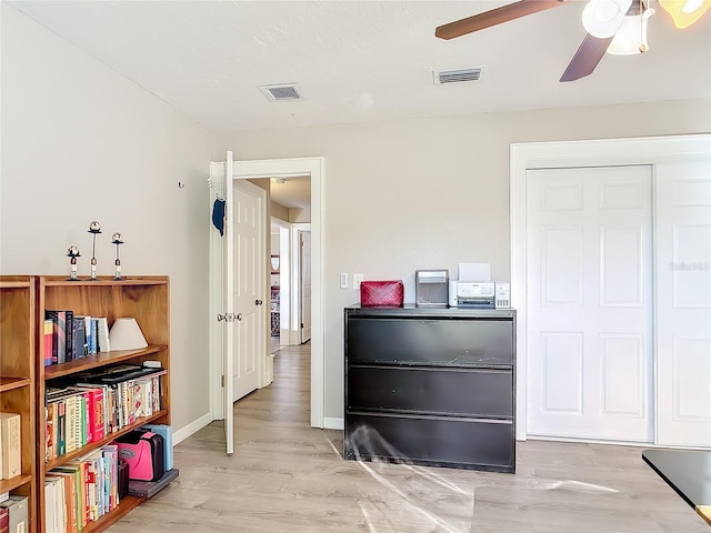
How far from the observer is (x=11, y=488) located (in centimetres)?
162

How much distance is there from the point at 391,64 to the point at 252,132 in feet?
5.04

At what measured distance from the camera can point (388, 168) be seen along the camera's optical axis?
3381 millimetres

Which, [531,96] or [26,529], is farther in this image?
[531,96]

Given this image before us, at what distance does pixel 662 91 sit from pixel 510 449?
258 cm

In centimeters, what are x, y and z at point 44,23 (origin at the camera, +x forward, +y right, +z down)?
(208, -152, -119)

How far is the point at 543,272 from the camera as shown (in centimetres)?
326

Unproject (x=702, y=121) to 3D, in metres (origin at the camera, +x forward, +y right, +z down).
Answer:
(2.99, 2.45, -1.02)

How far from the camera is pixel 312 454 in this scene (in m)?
2.93

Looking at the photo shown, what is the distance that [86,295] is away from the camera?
2.34 m

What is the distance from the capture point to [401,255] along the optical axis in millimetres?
3361

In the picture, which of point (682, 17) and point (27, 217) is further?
point (27, 217)

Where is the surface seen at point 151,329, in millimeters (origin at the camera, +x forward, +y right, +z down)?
(2590, -1243, 383)

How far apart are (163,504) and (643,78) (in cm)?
379

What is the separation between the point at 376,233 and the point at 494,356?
4.32ft

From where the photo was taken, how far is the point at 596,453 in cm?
296

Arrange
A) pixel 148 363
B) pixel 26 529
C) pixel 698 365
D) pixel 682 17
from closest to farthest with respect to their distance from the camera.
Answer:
pixel 682 17, pixel 26 529, pixel 148 363, pixel 698 365

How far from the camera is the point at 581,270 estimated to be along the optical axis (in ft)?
10.5

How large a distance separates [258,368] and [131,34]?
3.32 meters

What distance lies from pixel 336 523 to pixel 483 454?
1.06 metres

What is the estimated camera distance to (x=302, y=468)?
8.94ft

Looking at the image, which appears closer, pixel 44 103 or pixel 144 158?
pixel 44 103

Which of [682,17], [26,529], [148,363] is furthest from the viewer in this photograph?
[148,363]
